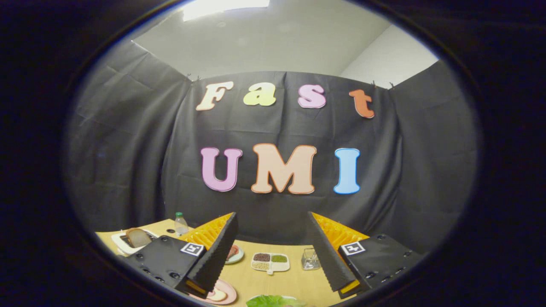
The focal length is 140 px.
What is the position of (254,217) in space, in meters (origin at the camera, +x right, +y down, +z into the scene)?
(-0.131, 0.395, 0.746)

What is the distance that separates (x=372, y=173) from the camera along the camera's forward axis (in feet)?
2.471

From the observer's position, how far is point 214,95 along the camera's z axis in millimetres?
938

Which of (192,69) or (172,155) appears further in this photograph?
(192,69)

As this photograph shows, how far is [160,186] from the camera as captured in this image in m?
0.727

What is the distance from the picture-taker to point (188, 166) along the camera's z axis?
0.802 metres

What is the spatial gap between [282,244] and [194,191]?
683 millimetres

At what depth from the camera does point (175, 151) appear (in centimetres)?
81.7

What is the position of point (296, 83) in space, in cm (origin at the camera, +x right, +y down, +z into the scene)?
(15.0, -66.9, 92.5)

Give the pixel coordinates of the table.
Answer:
(294, 277)

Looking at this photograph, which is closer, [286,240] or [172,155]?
[286,240]

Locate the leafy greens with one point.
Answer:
(273,301)

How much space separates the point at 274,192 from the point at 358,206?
0.524 m

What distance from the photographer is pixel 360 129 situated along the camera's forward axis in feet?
2.727

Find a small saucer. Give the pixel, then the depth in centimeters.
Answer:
(236, 256), 45.6 centimeters

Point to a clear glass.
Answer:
[310,259]

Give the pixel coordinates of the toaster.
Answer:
(123, 243)

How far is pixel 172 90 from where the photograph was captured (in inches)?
32.76

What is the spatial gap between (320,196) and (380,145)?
0.613 metres

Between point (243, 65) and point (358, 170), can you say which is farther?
point (243, 65)

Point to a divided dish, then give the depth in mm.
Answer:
[270, 262], 442 mm

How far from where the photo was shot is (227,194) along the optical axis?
0.772m

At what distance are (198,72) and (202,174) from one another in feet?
10.102
